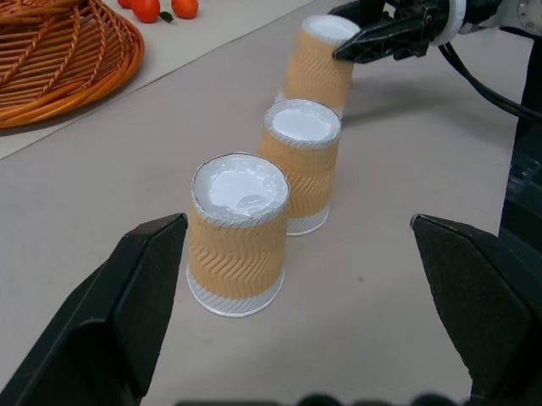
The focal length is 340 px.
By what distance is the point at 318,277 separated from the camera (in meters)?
0.24

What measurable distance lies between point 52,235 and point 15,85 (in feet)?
0.50

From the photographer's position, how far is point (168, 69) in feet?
1.33

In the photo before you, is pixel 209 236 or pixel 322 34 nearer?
pixel 209 236

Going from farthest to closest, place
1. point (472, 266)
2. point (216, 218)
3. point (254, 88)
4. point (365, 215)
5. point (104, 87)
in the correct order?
point (254, 88) > point (104, 87) > point (365, 215) > point (216, 218) > point (472, 266)

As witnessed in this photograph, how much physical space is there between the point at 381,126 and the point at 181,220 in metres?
0.33

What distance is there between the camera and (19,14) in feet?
0.95

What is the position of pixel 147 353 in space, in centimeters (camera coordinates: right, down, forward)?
(-2.6, 3.2, 7.1)

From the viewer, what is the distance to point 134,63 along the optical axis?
36.6cm

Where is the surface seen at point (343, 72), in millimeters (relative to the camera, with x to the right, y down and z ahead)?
(69, -126, 320)

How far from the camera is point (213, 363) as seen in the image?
0.19 meters

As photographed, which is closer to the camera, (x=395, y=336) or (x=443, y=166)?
(x=395, y=336)

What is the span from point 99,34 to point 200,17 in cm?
23.0

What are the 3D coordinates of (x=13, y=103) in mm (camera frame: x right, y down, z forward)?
(-226, -88, 291)

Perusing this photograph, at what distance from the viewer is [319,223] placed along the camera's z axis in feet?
0.87

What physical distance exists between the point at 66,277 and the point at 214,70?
299 mm

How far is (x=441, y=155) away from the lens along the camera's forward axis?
1.151 feet

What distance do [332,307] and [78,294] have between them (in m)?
0.19

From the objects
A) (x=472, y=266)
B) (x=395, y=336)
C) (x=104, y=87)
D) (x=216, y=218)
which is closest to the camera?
(x=472, y=266)

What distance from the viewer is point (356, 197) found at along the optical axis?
0.971ft

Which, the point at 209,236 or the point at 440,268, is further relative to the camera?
the point at 209,236

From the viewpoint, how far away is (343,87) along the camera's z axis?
0.33 meters

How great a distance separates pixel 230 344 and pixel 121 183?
0.529 feet
